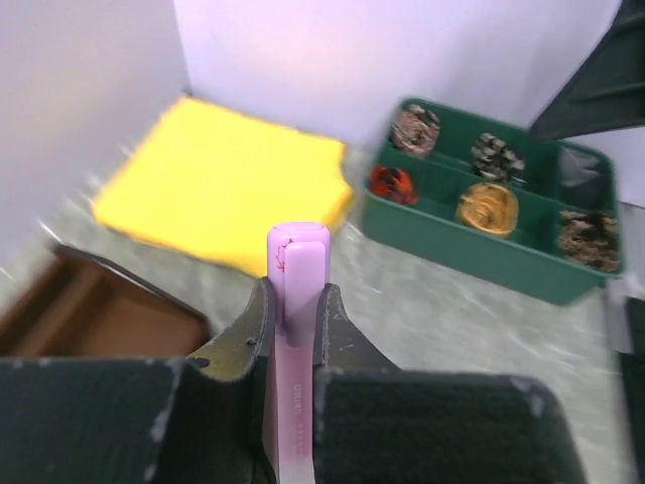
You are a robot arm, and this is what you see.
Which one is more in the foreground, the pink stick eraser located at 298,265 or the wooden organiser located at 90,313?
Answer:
The pink stick eraser.
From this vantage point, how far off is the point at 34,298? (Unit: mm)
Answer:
Around 298 millimeters.
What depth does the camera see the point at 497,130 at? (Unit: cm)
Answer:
Around 56.9 centimeters.
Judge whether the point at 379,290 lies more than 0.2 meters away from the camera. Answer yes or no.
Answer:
Yes.
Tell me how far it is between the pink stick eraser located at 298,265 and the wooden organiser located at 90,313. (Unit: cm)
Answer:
Around 25.4 centimeters.
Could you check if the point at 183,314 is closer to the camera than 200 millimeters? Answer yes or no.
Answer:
No.
